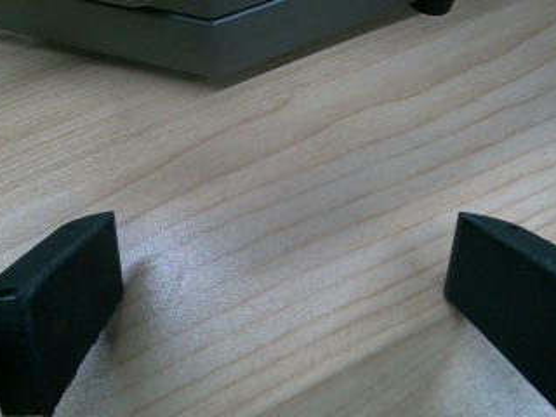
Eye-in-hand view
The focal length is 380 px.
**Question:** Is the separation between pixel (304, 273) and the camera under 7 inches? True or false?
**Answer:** true

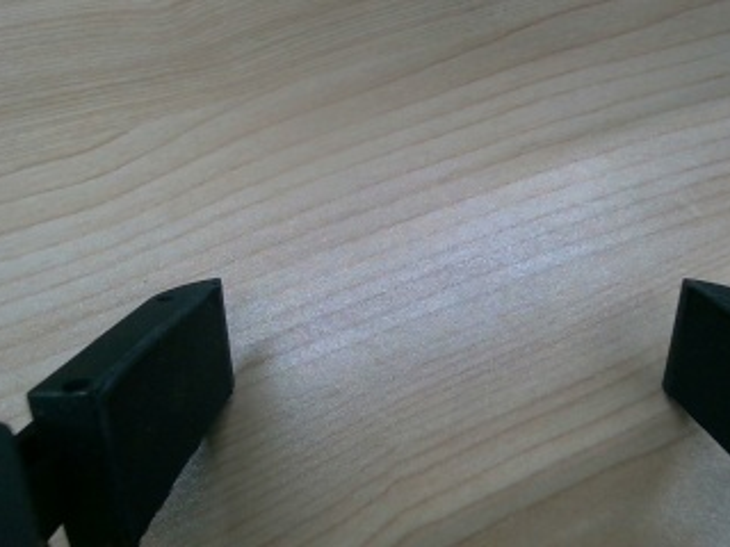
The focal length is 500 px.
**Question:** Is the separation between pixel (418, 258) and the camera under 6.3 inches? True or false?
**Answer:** true

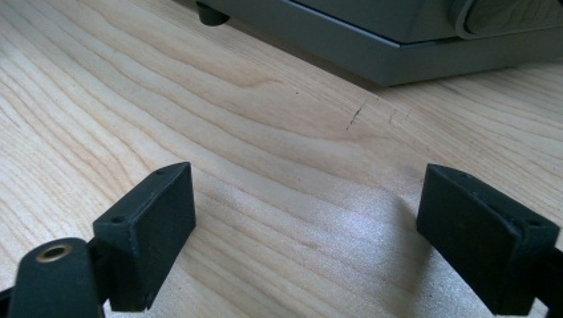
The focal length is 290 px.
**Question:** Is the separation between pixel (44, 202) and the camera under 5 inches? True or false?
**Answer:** true

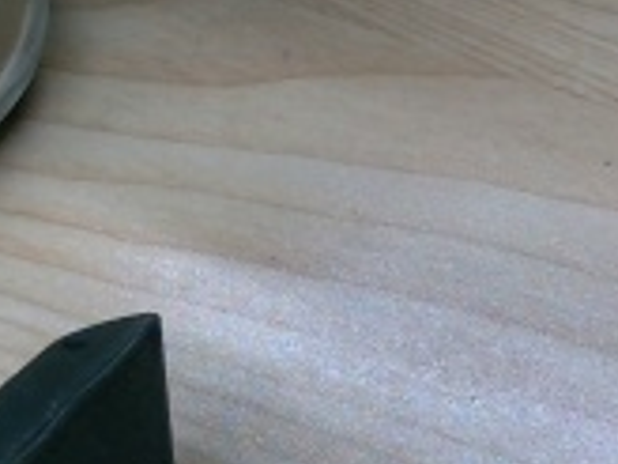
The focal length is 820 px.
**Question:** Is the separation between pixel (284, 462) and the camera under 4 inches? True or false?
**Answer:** false

